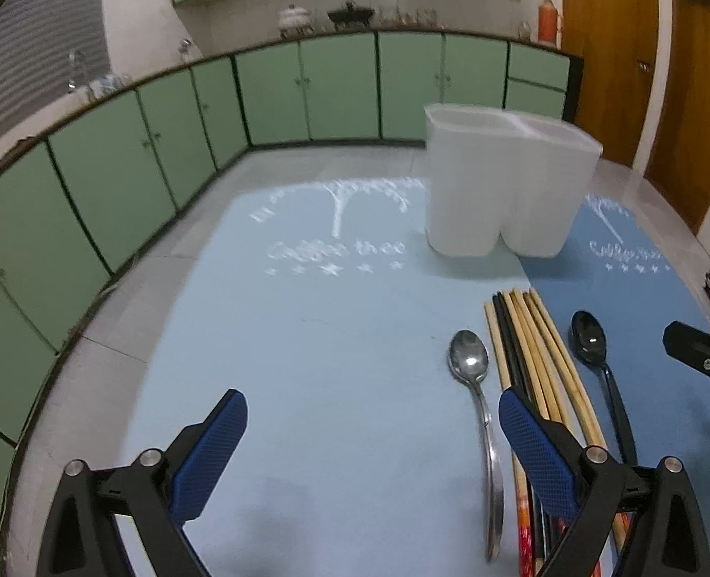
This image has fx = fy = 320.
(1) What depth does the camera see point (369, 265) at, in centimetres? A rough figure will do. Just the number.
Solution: 27
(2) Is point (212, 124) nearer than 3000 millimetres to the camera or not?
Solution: Yes.
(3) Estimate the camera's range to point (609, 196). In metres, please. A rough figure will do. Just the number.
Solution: 1.38
